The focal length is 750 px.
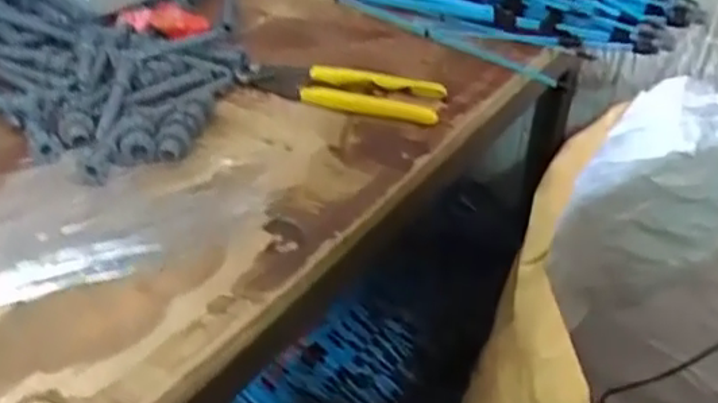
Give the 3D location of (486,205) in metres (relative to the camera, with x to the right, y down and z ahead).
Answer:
(0.155, 0.005, 0.910)

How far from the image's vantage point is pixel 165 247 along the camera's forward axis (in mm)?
460

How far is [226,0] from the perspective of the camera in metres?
0.737

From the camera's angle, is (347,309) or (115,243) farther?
(347,309)

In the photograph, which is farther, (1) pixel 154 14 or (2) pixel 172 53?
(1) pixel 154 14

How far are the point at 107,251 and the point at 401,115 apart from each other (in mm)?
239

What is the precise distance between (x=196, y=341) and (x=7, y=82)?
12.67 inches

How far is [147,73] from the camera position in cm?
58.8

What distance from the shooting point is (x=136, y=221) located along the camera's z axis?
19.07 inches

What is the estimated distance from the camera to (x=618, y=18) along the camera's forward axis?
66.2cm

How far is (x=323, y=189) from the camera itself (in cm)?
51.1

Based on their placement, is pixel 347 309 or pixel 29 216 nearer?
pixel 29 216

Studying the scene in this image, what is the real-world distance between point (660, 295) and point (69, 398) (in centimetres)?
72.8

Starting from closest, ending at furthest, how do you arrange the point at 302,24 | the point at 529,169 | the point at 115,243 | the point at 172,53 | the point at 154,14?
the point at 115,243 → the point at 172,53 → the point at 154,14 → the point at 302,24 → the point at 529,169

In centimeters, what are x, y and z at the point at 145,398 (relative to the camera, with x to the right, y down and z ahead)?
(-10.7, 9.9, 37.6)

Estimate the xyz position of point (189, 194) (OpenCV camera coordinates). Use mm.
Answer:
(-115, -5, 508)

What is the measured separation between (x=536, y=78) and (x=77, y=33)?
0.395m

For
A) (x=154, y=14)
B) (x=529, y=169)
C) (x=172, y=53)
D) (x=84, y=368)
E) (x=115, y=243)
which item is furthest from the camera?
(x=529, y=169)

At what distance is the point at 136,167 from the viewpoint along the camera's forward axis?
520mm

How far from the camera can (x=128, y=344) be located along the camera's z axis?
1.325 ft

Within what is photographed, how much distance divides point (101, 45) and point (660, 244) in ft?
2.023

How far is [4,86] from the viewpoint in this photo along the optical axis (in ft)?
1.949

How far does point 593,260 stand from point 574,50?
0.277m
